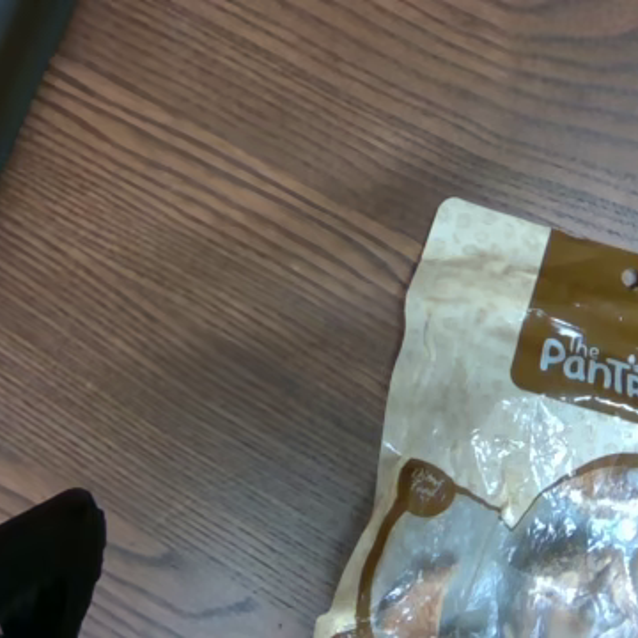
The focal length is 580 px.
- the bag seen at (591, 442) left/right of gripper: right
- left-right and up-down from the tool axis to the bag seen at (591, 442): 2.6 inches to the right; 2.0 inches down
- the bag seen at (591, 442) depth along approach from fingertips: 3.5 inches
